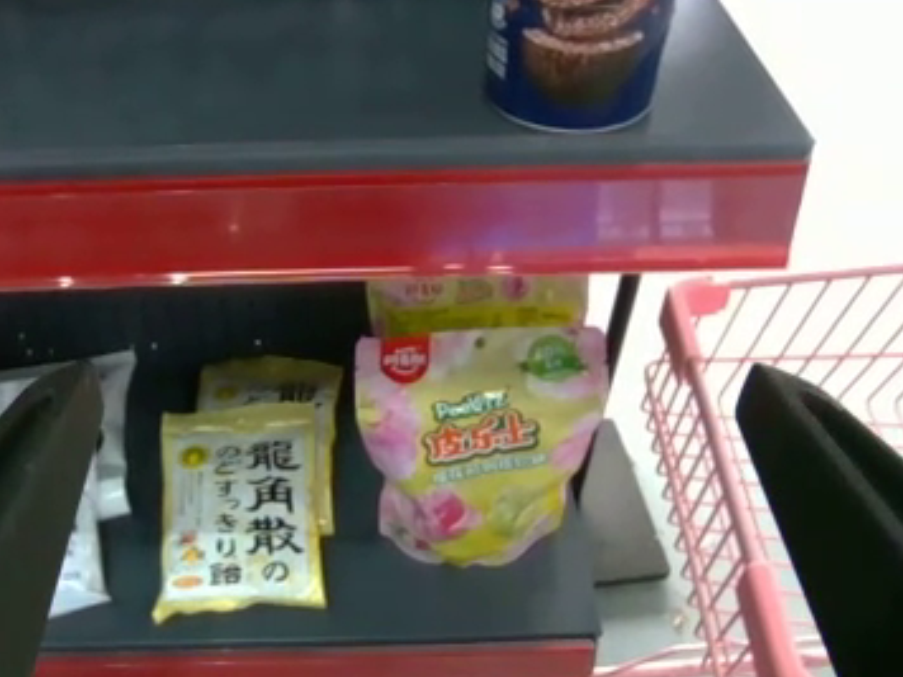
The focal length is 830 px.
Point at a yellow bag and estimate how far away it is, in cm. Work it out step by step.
Location: (239, 452)
Opposite edges: (227, 409), (239, 606)
Span in pixels = √((239 − 227)² + (606 − 409)²) = 197 px
True span ≈ 17.3 cm
Depth = focal length × true span ÷ span in pixels = 830 × 17.3 ÷ 197 = 72.9 cm
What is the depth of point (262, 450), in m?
0.71
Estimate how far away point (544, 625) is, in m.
0.67
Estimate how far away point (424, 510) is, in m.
0.65
